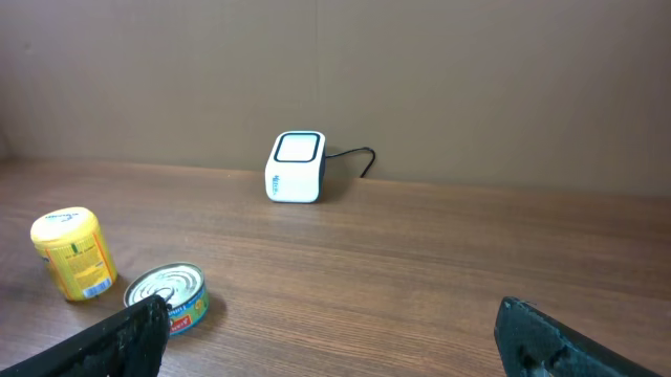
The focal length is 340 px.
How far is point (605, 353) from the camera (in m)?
0.063
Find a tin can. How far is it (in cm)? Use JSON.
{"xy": [173, 282], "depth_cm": 34.0}
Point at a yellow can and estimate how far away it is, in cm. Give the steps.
Pixel: (66, 234)
Edges: (57, 211), (91, 296)
Apparent size = sqrt((91 - 57)^2 + (296 - 211)^2) = 92 px
Actual size ≈ 9.8 cm
Distance from the camera = focal length * actual size / apparent size = 340 * 9.8 / 92 = 36.2 cm
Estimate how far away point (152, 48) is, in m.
0.660
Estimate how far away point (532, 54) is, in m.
0.512
